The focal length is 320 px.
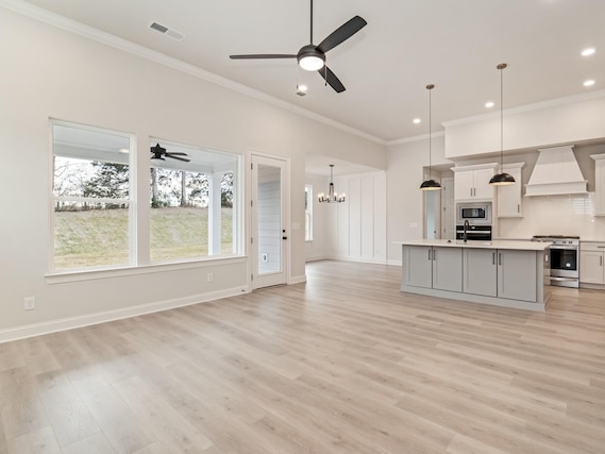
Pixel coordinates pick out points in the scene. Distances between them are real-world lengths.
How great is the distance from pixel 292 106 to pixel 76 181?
4.02m

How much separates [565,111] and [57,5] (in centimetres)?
809

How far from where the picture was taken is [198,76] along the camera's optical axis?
5078 mm

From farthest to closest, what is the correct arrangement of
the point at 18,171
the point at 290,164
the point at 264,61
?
the point at 290,164, the point at 264,61, the point at 18,171

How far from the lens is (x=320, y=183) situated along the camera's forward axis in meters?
10.8

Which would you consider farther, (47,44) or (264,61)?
(264,61)

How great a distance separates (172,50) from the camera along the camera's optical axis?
4.52 metres

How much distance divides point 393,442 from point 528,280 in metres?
3.86

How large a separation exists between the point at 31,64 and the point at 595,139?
345 inches

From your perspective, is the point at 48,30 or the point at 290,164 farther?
the point at 290,164

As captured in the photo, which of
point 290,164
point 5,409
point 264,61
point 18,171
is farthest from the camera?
point 290,164

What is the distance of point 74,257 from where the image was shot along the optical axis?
4100 mm

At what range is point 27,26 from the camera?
367cm

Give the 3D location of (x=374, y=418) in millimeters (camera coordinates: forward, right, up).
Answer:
(2062, 472, -1241)

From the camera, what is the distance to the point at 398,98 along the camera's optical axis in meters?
6.15

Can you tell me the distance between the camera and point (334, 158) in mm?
7793

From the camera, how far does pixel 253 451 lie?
1.79m

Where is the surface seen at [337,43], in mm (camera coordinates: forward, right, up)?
(2945, 328, 1696)

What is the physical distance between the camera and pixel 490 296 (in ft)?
15.8

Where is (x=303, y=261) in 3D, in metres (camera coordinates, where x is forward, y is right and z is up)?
(6.90, 0.03, -0.73)

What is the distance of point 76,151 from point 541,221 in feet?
28.0

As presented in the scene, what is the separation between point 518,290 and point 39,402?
5511mm
